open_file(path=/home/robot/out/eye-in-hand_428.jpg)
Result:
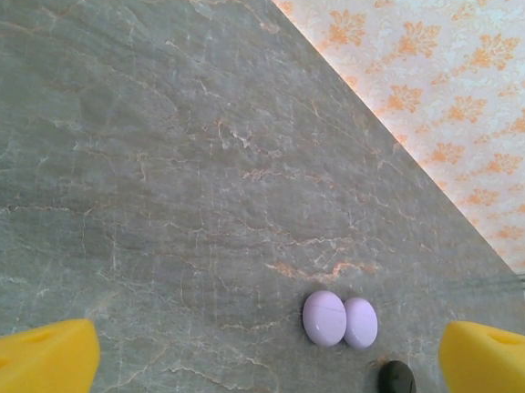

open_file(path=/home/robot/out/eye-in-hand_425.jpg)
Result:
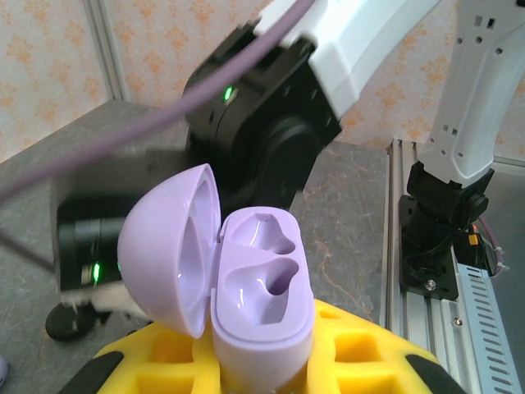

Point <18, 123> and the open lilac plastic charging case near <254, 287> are 77.9 cm apart.
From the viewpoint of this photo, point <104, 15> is 75.3 cm away.
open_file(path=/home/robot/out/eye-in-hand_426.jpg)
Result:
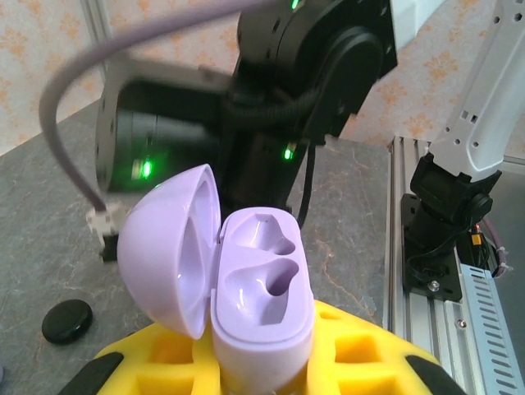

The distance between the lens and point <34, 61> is 65.4 cm.
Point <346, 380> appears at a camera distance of 5.5 cm.
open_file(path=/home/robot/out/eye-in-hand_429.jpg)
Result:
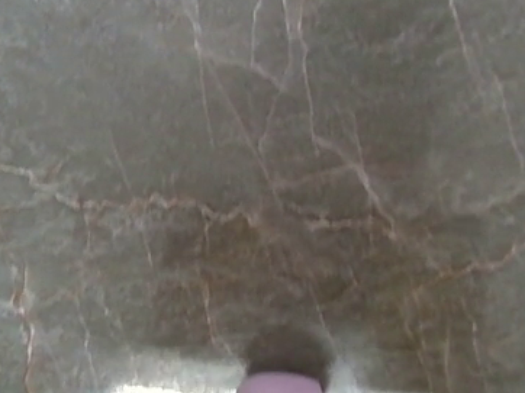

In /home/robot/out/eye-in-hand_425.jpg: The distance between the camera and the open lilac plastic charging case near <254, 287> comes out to 6.9 cm.
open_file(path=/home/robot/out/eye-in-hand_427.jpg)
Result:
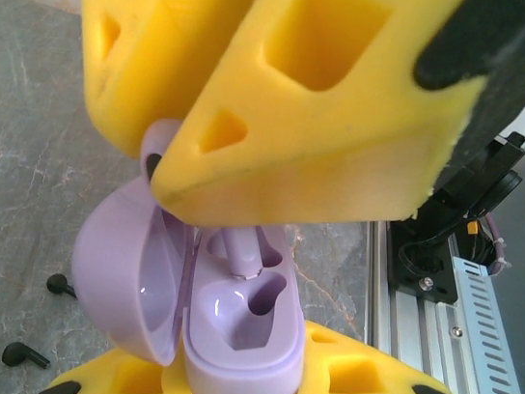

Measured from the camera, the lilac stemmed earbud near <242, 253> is 6.8 cm away.
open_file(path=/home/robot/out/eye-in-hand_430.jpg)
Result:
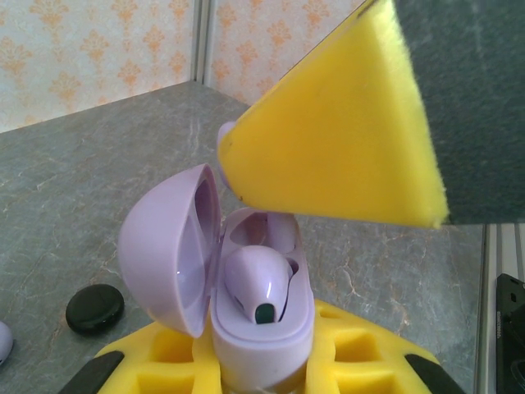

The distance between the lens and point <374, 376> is 5.6 cm.
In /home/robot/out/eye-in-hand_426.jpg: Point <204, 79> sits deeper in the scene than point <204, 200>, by 8.2 cm.
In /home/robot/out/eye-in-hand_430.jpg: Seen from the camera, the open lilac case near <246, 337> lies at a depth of 5.4 cm.
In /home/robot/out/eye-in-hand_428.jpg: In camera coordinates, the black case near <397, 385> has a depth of 35.9 cm.
